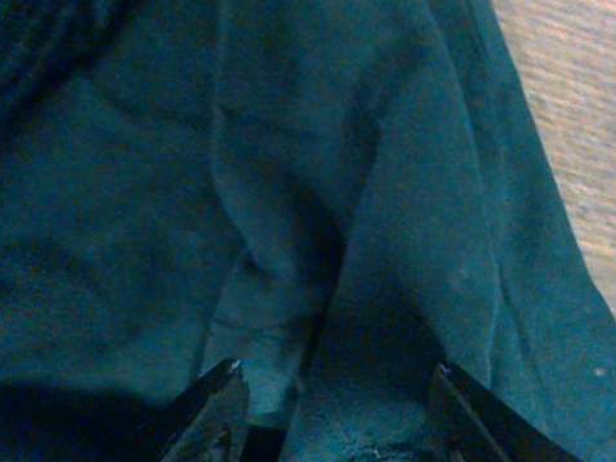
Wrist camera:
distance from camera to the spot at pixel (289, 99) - 10.9 centimeters
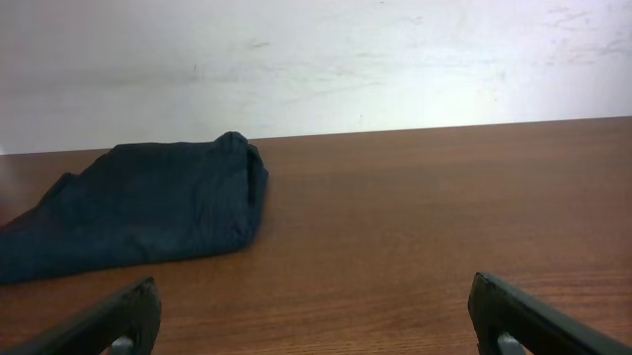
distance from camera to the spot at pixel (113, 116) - 57.4 centimeters
